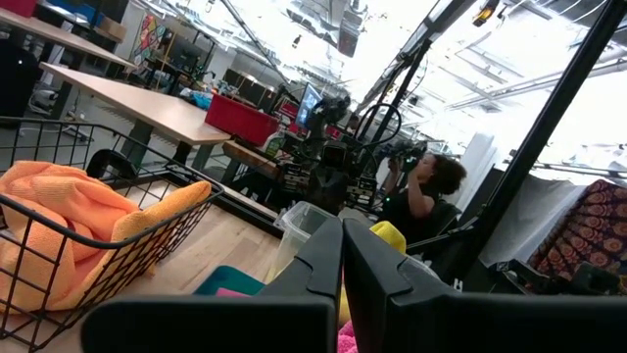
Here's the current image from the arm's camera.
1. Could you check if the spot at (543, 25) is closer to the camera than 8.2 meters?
Yes
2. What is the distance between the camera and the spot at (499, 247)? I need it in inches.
Approximately 135.4 inches
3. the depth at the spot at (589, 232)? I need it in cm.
Approximately 247.6 centimeters
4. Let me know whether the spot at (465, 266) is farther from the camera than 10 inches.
Yes
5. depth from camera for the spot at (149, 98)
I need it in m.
Approximately 1.947 meters
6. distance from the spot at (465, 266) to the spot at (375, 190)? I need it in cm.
Approximately 34.0 centimeters
